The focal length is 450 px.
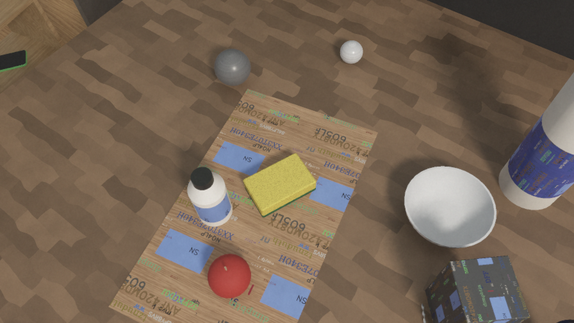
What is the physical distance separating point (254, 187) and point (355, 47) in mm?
332

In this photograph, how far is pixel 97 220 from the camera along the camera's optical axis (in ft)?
2.329

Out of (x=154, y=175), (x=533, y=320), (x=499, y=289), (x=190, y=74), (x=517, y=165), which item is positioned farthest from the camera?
(x=190, y=74)

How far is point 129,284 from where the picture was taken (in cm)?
65.4

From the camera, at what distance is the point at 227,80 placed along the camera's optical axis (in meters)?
0.804

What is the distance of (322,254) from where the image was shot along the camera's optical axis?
0.666m

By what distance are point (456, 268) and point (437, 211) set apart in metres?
0.181

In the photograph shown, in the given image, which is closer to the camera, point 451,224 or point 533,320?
point 533,320

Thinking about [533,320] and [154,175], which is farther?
[154,175]

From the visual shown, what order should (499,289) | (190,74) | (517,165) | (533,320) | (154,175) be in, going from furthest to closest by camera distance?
(190,74) > (154,175) > (517,165) > (533,320) > (499,289)

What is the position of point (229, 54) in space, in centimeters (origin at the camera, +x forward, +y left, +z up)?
(79.4, 10.2, 18.9)

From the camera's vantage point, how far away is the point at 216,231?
2.268 ft

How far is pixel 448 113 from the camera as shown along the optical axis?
791 millimetres

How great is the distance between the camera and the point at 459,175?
688mm

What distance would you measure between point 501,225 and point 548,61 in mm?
370

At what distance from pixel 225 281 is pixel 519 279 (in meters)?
0.414

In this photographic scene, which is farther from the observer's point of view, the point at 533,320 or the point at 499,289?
the point at 533,320

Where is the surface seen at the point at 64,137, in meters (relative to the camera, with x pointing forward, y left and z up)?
(0.796, 0.394, 0.043)

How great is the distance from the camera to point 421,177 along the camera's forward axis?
689mm

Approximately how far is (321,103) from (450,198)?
0.277 m

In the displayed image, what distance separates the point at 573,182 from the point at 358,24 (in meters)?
0.494

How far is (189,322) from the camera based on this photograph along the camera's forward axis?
2.045ft

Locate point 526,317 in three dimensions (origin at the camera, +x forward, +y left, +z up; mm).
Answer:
(490, -261, -170)
